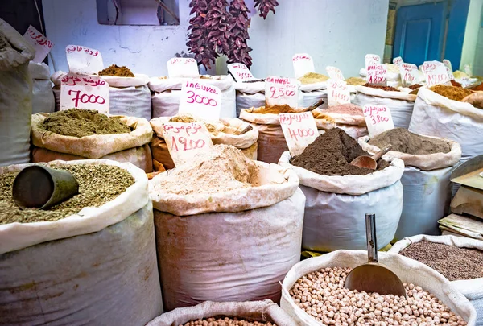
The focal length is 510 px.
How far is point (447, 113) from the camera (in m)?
2.086
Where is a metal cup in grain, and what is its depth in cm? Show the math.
Position in the image: (43, 187)
Endpoints: (12, 191), (78, 183)
Size in pixels = √((78 - 12)² + (191 - 183)²) = 66 px
True size ≈ 14.6 cm
Distance = focal length × true size / size in pixels = 510 × 14.6 / 66 = 112.8 cm
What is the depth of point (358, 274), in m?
1.408
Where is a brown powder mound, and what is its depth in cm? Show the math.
Position in the image: (334, 155)
Endpoints: (293, 158), (388, 163)
Size in pixels = √((388 - 293)² + (163 - 158)²) = 95 px
True size ≈ 32.2 cm
Distance = focal length × true size / size in pixels = 510 × 32.2 / 95 = 172.9 cm
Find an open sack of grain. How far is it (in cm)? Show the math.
Position in the image: (225, 229)
Endpoints: (167, 309), (272, 164)
Size in pixels = √((272 - 167)² + (309 - 164)²) = 179 px
True size ≈ 46.8 cm
Distance = focal length × true size / size in pixels = 510 × 46.8 / 179 = 133.3 cm
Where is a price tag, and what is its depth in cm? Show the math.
Position in the image: (84, 92)
Endpoints: (60, 88), (109, 98)
Size in pixels = √((109 - 60)² + (98 - 88)²) = 50 px
True size ≈ 18.2 cm
Distance = focal length × true size / size in pixels = 510 × 18.2 / 50 = 185.6 cm
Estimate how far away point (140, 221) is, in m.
1.177
